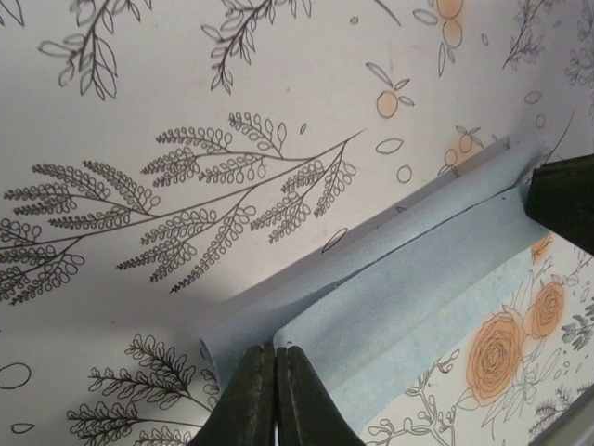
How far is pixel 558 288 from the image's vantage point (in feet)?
0.65

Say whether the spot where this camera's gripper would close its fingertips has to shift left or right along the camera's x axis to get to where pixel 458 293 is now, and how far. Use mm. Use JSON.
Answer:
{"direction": "right", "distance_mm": 62}

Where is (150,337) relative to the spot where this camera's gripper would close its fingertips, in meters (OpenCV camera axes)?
(-0.029, -0.007, -0.002)

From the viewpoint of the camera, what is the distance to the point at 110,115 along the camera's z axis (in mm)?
81

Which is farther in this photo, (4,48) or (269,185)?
(269,185)

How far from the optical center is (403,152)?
12.9 cm

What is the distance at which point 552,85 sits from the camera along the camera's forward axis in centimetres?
17.1

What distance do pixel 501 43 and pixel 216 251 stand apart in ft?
0.42

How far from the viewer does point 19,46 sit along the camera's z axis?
7.1 cm

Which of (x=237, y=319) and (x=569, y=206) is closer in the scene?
(x=237, y=319)

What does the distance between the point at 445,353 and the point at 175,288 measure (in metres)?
0.11

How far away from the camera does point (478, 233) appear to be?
0.482ft

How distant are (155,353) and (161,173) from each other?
43 millimetres

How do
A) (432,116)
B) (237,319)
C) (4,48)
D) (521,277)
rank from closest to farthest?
1. (4,48)
2. (237,319)
3. (432,116)
4. (521,277)

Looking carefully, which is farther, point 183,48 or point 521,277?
point 521,277

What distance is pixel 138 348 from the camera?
0.300 feet

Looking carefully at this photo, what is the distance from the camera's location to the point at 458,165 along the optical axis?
14.5 cm

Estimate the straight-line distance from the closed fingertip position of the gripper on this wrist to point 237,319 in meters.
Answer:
0.02

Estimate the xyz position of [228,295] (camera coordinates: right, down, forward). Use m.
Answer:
(-0.018, 0.018, 0.103)

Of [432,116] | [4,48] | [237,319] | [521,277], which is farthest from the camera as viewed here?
[521,277]

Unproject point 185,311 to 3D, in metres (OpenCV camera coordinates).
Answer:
(-0.027, 0.022, 0.096)

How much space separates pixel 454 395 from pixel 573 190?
0.288ft

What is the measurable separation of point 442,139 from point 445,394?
0.319 ft

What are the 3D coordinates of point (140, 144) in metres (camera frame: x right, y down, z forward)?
(-0.034, -0.017, 0.085)

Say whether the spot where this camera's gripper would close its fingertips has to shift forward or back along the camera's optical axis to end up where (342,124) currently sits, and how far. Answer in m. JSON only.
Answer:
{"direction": "forward", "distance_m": 0.020}

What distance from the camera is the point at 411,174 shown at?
0.436ft
